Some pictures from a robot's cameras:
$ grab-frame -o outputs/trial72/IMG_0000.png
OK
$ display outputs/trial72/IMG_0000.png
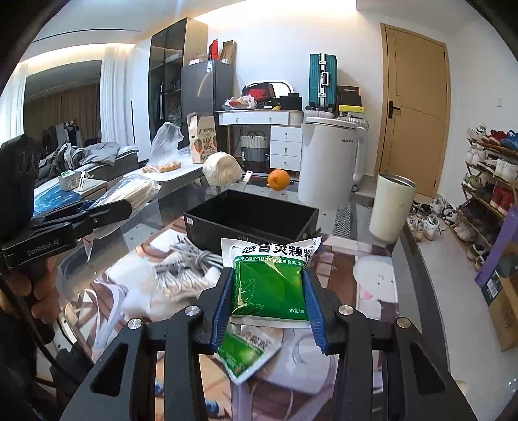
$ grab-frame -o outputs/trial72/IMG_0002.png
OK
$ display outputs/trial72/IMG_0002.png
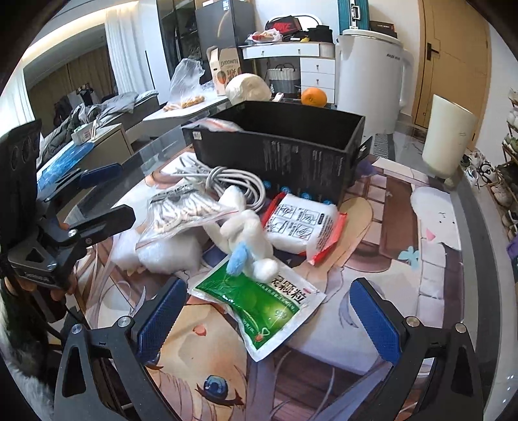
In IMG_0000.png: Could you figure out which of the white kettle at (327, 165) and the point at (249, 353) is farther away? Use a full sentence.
Of the white kettle at (327, 165) and the point at (249, 353), the one sitting further away is the white kettle at (327, 165).
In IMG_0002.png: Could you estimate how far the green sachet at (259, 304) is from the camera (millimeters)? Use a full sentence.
The estimated depth of the green sachet at (259, 304) from the camera is 123 mm.
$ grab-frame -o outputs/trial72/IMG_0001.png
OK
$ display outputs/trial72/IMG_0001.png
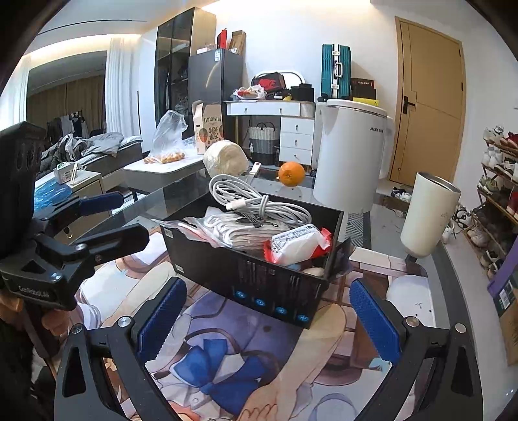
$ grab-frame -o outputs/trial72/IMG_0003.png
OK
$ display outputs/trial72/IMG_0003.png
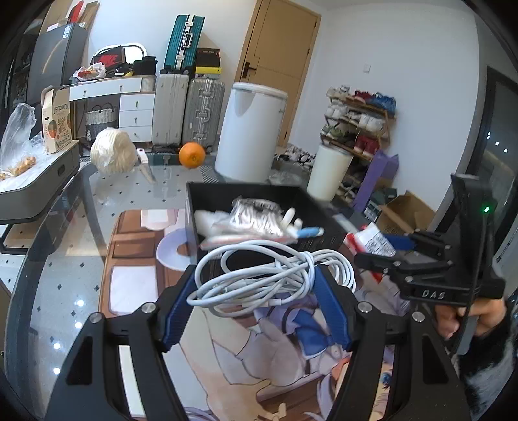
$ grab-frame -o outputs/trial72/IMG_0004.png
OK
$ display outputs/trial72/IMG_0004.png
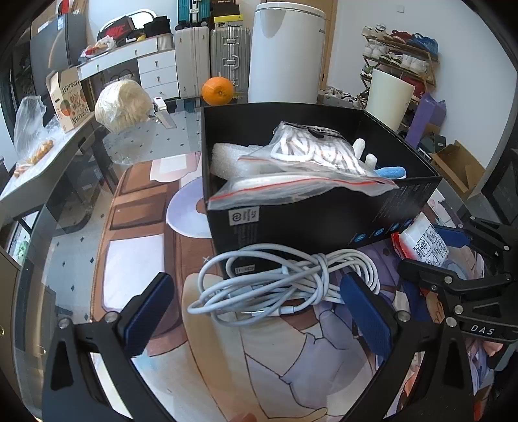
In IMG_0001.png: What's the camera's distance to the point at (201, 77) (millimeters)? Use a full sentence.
The scene depth at the point at (201, 77) is 1749 mm.
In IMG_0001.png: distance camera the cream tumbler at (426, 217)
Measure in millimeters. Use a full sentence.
The z-distance from the camera to the cream tumbler at (426, 217) is 225 mm.
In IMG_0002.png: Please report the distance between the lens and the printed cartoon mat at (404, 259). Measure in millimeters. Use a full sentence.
The printed cartoon mat at (404, 259) appears at a camera distance of 147 mm.
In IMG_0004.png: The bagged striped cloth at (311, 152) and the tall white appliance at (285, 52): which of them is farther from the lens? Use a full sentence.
Of the pair the bagged striped cloth at (311, 152) and the tall white appliance at (285, 52), the one farther out is the tall white appliance.
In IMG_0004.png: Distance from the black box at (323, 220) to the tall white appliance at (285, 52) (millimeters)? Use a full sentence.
As the crow flies, the tall white appliance at (285, 52) to the black box at (323, 220) is 310 mm.
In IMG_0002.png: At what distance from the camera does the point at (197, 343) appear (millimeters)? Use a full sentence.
The depth of the point at (197, 343) is 116 mm.
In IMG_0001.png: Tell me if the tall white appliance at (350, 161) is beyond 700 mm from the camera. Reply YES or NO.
NO
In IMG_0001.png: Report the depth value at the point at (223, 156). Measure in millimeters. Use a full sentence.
Measured from the camera, the point at (223, 156) is 491 mm away.
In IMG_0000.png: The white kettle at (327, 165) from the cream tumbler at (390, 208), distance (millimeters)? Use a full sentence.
In the real scene, the white kettle at (327, 165) and the cream tumbler at (390, 208) are separated by 180 mm, point to point.
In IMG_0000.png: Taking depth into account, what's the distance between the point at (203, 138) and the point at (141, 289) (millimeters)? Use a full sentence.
In the real scene, the point at (203, 138) and the point at (141, 289) are separated by 1202 mm, point to point.
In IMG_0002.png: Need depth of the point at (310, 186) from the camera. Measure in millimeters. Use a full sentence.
The picture puts the point at (310, 186) at a depth of 173 mm.
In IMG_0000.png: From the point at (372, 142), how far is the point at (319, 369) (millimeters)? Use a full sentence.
The straight-line distance between the point at (372, 142) and the point at (319, 369) is 2417 mm.
